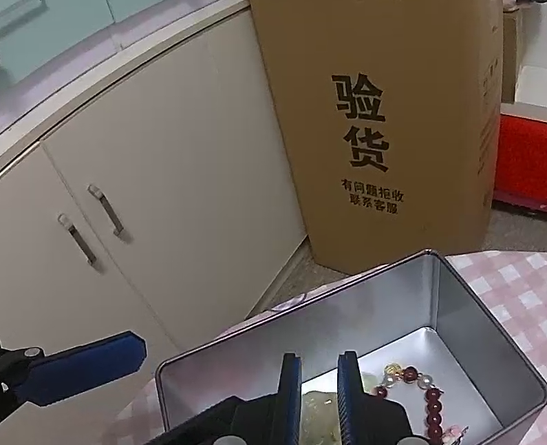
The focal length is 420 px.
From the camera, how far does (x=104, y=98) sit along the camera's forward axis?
2.039 ft

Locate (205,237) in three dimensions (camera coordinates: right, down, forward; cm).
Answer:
(-14.4, 3.0, 89.4)

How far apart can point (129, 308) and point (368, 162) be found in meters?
0.573

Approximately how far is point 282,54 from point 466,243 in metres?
0.586

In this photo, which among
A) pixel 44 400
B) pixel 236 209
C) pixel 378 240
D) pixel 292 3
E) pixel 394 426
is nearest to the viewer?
pixel 394 426

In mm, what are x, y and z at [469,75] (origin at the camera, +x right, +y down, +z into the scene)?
(328, -260, 646)

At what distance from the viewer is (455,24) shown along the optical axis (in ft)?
1.918

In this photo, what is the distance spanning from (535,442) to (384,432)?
15.0cm

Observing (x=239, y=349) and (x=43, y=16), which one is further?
(x=43, y=16)

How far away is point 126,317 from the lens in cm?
75.5

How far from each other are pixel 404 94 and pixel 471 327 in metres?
0.643

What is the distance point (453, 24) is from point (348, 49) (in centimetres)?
20.9

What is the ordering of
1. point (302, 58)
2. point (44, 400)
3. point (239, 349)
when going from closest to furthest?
1. point (44, 400)
2. point (239, 349)
3. point (302, 58)

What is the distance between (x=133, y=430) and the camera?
0.231 m

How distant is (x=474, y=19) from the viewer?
22.96 inches

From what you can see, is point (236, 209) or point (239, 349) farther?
point (236, 209)

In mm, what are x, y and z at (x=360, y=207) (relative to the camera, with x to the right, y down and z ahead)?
(207, -36, 1001)

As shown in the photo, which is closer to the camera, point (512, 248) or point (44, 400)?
point (44, 400)

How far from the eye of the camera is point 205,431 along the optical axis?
0.108 metres

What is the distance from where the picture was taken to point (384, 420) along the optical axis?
3.34 inches

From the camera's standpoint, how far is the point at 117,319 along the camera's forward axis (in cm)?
73.6

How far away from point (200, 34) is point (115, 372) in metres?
0.718

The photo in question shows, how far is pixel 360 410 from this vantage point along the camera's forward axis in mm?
88
